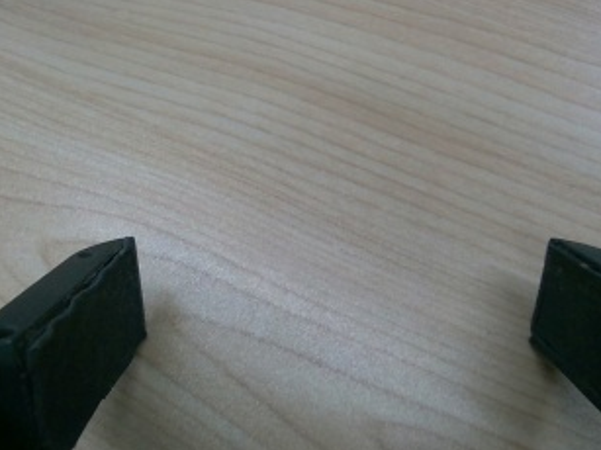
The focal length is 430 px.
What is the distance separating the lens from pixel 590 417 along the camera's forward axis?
0.087 m

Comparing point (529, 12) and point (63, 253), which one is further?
point (529, 12)

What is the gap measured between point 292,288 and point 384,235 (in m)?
0.027

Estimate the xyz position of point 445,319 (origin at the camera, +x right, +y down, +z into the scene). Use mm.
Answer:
(33, 22, 97)

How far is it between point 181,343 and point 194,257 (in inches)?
0.82

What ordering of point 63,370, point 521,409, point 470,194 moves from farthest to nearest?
point 470,194 → point 521,409 → point 63,370

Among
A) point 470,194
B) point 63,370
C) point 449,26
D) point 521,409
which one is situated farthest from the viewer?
point 449,26

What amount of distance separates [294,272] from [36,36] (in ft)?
0.391

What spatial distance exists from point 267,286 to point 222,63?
0.075m

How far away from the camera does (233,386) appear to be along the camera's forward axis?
3.58 inches

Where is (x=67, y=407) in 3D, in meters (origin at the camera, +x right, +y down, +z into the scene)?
(-0.034, 0.027, 0.061)

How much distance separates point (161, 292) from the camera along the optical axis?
0.100 meters

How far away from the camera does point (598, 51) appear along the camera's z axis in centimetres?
13.5

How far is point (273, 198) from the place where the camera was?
111mm

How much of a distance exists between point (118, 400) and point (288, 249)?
5.0cm

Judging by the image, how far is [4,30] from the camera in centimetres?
14.1

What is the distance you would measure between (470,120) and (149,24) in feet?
0.353

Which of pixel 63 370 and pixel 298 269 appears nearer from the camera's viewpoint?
pixel 63 370

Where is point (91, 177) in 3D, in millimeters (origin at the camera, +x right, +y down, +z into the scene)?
(-57, -13, 115)

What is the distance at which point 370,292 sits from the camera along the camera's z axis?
100mm

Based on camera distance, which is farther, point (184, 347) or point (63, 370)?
point (184, 347)

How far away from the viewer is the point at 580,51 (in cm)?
13.5

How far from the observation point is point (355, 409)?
89mm
